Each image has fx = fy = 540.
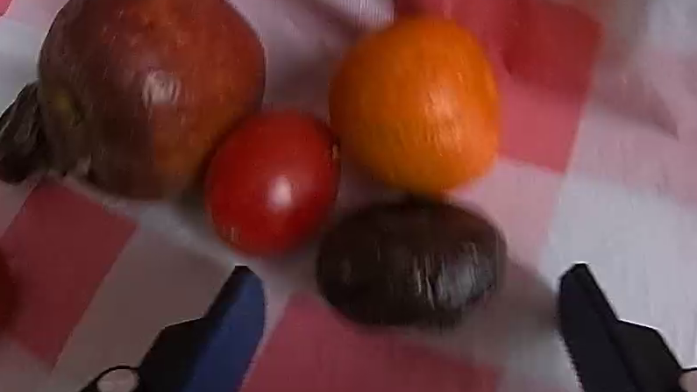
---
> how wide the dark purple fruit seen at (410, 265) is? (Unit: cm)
4.1 cm
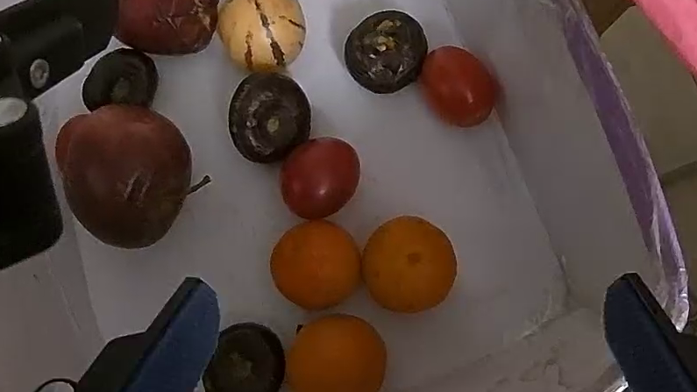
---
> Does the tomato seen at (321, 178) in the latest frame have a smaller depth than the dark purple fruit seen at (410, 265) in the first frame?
No
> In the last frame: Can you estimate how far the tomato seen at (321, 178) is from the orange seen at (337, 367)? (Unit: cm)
8.2 cm
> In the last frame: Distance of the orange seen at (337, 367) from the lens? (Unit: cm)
20.8 cm
